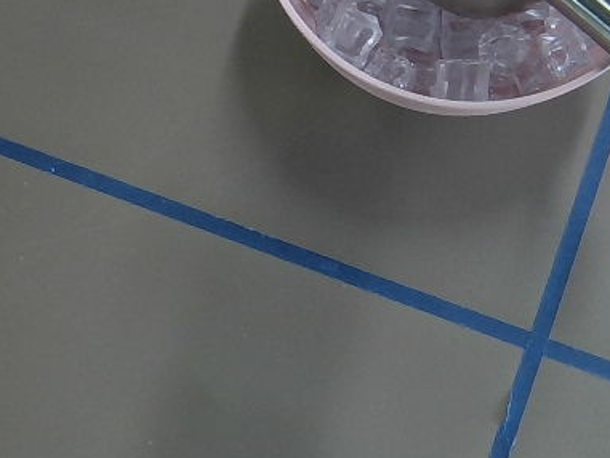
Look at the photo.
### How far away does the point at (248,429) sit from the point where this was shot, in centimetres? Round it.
40 cm

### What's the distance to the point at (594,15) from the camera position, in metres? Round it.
0.31 m

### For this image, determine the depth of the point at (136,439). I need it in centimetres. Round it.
41 cm

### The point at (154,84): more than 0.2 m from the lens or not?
Yes

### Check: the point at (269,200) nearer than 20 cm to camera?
No

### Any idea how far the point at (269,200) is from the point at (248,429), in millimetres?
126 mm

